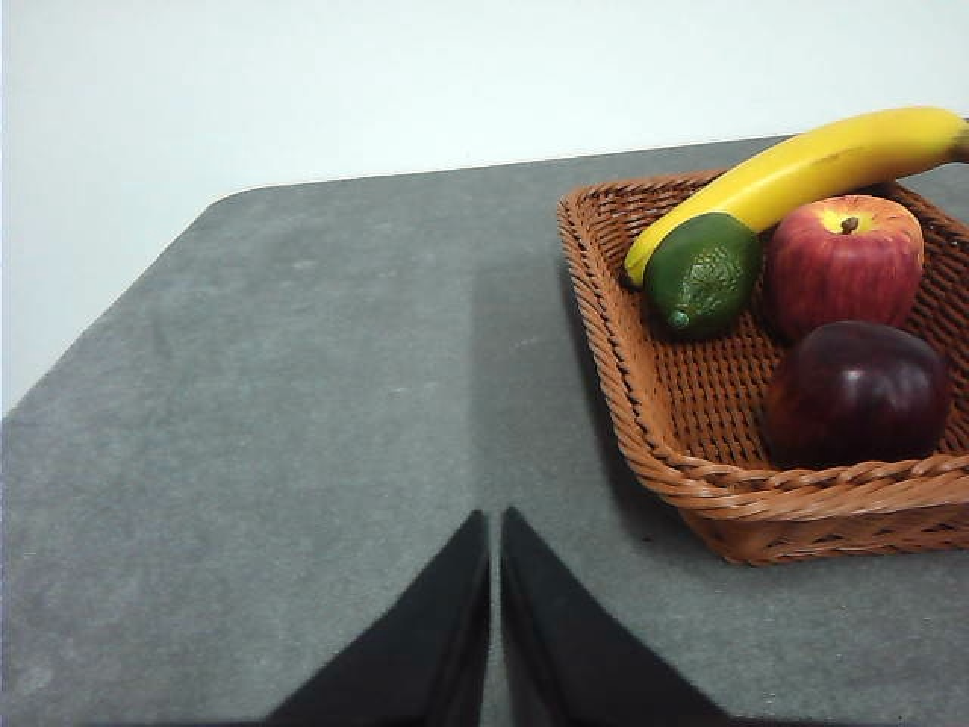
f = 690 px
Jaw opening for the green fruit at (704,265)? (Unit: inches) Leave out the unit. 2.1
